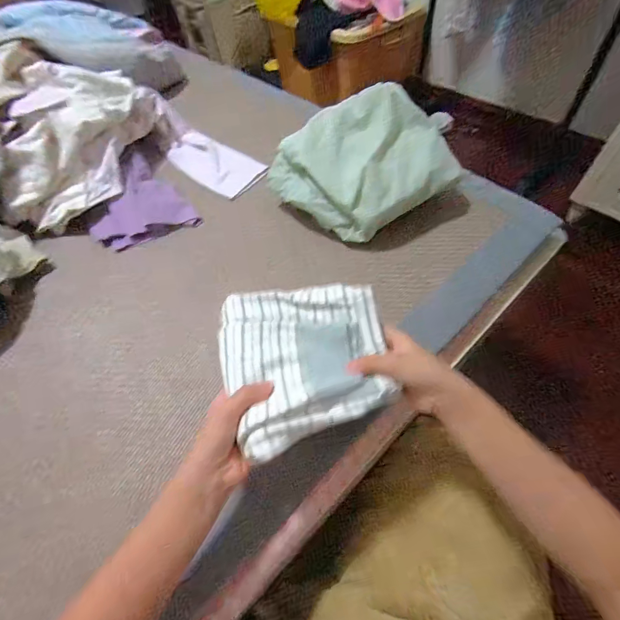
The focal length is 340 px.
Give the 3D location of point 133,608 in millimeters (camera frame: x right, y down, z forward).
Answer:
(-122, 206, 234)

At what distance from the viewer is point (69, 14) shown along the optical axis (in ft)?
3.314

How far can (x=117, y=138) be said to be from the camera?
2.024ft

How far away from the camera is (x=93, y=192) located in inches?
23.00

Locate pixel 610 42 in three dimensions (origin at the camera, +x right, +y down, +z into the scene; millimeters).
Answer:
(840, -746, 945)

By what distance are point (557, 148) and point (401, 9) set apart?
0.903m

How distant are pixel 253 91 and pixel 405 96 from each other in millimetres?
670

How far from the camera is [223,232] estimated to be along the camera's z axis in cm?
56.2

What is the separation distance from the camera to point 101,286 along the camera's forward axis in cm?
51.3

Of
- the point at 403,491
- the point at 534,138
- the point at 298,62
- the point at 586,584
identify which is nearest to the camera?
the point at 586,584

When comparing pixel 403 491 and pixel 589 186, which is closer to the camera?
pixel 403 491

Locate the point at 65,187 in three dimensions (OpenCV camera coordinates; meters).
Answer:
(-0.413, -0.206, 0.572)

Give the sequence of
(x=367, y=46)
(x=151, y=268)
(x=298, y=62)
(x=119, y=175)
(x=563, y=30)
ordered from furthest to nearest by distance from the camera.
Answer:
(x=298, y=62)
(x=367, y=46)
(x=563, y=30)
(x=119, y=175)
(x=151, y=268)

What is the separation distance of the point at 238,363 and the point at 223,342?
0.098 feet

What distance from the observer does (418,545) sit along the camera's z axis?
0.391 metres

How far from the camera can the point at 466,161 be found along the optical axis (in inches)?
58.19

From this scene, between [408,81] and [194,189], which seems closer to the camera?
[194,189]

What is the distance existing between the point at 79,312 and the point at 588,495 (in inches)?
23.54

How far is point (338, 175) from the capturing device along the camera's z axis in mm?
476

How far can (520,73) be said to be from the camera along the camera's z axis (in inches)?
44.53

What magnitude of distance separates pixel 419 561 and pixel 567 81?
4.447 ft

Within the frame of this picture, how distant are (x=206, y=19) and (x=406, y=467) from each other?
2641 millimetres
